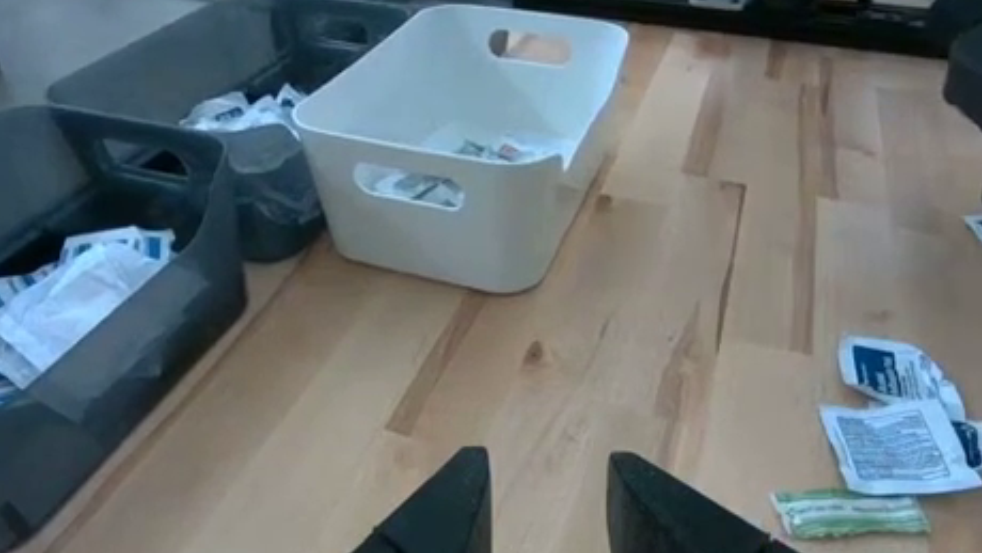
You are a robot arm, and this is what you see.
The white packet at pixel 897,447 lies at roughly 11.3 in from the camera.
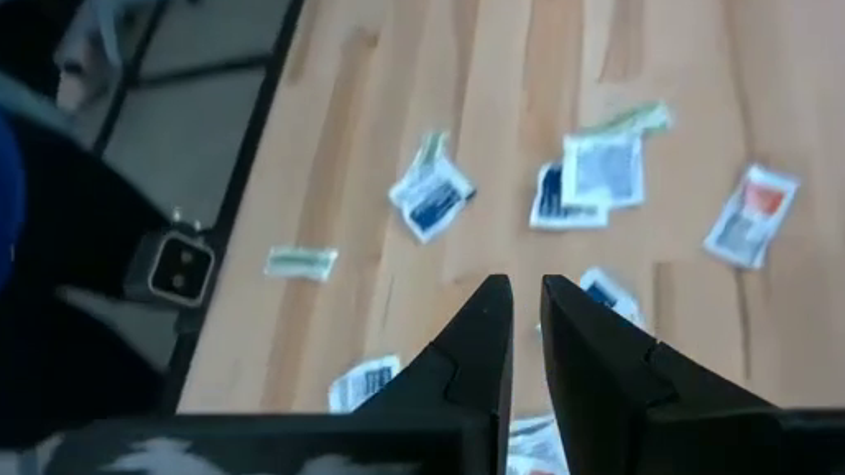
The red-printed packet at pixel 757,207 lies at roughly 12.0 in from the camera.
